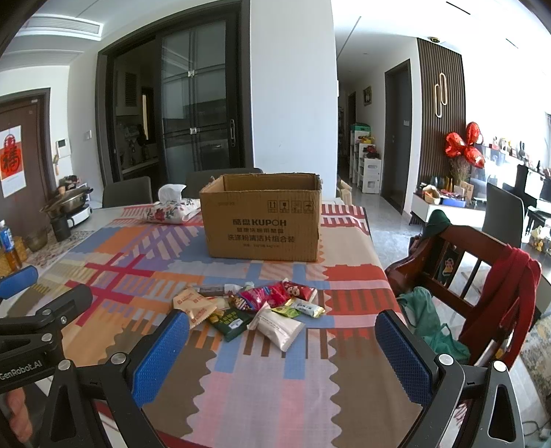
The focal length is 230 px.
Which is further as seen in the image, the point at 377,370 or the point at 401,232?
the point at 401,232

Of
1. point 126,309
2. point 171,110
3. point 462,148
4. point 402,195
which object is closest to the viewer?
point 126,309

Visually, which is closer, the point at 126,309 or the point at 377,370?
the point at 377,370

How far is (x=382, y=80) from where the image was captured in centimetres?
287.0

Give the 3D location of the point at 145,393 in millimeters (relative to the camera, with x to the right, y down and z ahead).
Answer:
(-48, 60, 54)

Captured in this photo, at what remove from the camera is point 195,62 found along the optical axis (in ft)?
4.617

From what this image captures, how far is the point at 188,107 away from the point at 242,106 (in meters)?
0.501

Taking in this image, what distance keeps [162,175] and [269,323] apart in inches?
75.49

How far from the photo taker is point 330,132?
1474 mm

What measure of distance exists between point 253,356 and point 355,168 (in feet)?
13.884

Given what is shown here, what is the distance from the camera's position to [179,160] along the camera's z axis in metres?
1.759

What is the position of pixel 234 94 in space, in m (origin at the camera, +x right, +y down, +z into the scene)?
(-0.315, -0.983, 1.489)

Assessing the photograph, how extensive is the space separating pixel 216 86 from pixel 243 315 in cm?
174.5

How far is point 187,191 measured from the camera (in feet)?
3.154

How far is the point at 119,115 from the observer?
207.3 centimetres

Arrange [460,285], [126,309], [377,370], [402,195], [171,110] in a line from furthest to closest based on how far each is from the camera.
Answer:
[402,195]
[171,110]
[460,285]
[126,309]
[377,370]

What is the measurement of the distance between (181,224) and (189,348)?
478 millimetres

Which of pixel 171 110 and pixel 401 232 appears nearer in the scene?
pixel 171 110

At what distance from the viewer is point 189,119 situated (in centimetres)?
161.3

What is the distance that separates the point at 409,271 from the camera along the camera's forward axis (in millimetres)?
510

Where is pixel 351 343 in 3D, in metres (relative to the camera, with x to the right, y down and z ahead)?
(0.101, 0.158, 0.259)

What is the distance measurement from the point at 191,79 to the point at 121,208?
1220 mm

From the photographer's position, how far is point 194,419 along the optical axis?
164 mm
